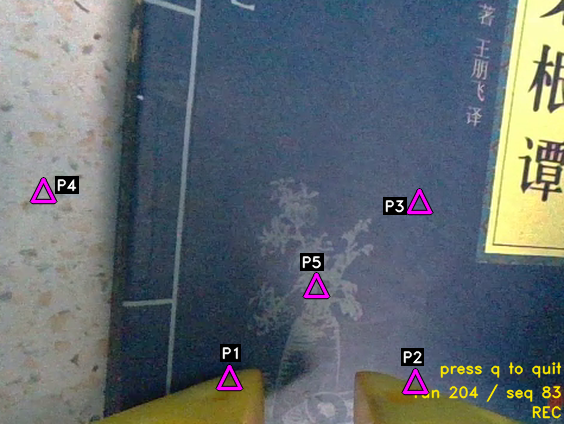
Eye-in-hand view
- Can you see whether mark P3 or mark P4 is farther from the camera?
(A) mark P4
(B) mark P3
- (B) mark P3
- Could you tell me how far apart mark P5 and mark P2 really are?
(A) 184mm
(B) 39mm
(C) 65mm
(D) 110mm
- (B) 39mm
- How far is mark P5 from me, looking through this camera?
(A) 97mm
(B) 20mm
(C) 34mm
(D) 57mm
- (A) 97mm
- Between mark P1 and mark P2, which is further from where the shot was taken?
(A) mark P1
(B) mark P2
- (B) mark P2
